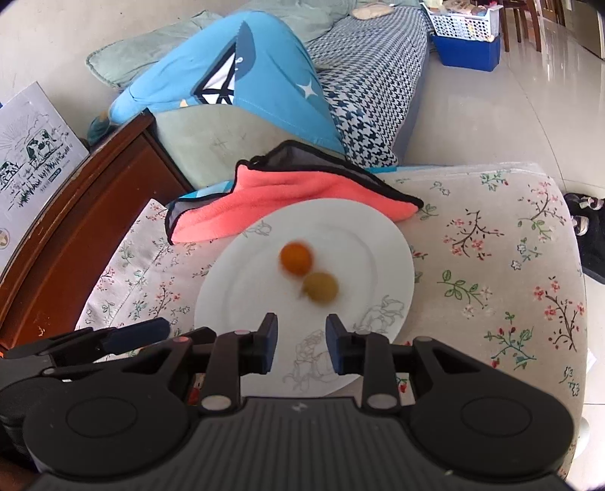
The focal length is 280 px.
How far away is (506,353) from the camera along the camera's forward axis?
0.146m

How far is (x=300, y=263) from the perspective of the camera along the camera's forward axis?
0.249 m

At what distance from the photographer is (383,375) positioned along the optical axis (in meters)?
0.068

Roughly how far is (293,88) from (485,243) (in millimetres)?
263

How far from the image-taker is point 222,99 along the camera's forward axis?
32.4cm

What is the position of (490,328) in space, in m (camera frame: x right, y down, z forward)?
(0.138, 0.053, 0.162)

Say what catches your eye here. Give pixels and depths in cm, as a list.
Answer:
- yellow-green fruit [320, 288]: 22.7 cm
- orange fruit [296, 258]: 25.0 cm
- blue garment [242, 83]: 29.6 cm
- white plate [242, 302]: 26.1 cm

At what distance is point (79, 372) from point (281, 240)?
226 mm

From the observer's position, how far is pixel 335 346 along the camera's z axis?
10.2 cm

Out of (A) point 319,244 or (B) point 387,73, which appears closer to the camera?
(A) point 319,244

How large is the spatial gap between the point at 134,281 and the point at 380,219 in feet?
1.188

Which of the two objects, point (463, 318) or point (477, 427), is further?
point (463, 318)

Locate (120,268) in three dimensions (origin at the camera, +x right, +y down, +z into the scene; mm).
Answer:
(-277, 23, 376)

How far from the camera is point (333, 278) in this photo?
23.4 cm

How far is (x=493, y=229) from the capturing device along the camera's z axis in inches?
8.08

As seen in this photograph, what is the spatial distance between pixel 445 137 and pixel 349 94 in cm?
63.4

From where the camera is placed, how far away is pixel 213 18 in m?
0.728

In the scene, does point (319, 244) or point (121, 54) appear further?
point (121, 54)
